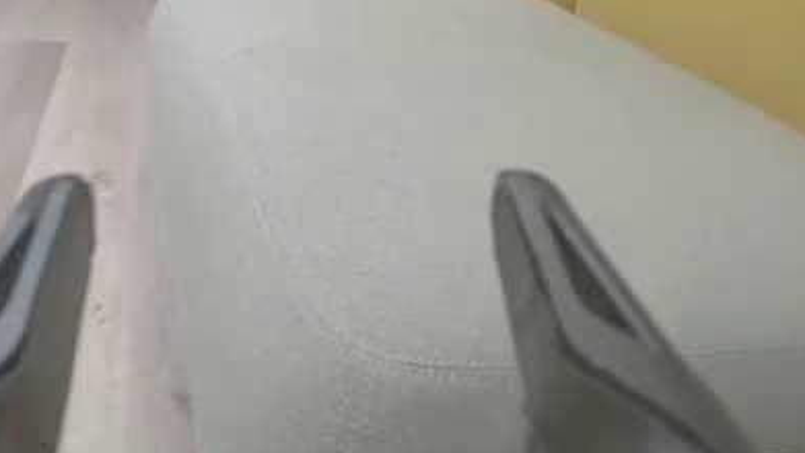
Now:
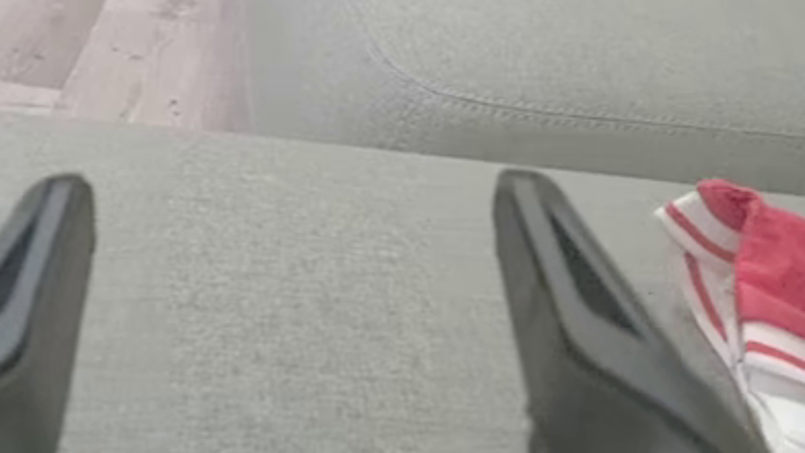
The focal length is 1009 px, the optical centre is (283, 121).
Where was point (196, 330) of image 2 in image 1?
out of view
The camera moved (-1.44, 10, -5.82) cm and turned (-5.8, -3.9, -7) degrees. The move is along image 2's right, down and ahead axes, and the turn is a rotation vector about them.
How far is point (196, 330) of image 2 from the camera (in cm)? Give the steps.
Same point in image 1: out of view, so can't triangulate
Depth ≈ 28.8 cm
